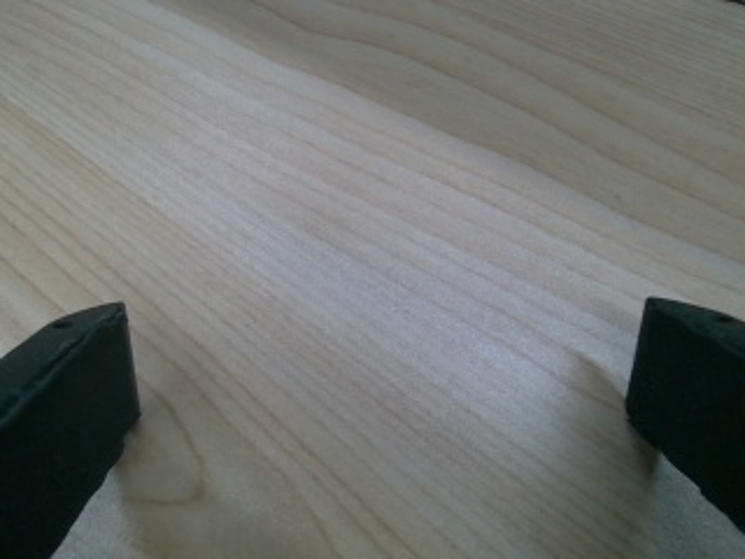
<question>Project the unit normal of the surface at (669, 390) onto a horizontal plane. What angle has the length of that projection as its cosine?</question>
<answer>8°.</answer>
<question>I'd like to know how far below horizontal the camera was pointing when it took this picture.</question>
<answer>63°.</answer>
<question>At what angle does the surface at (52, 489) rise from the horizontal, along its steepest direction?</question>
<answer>87°.</answer>
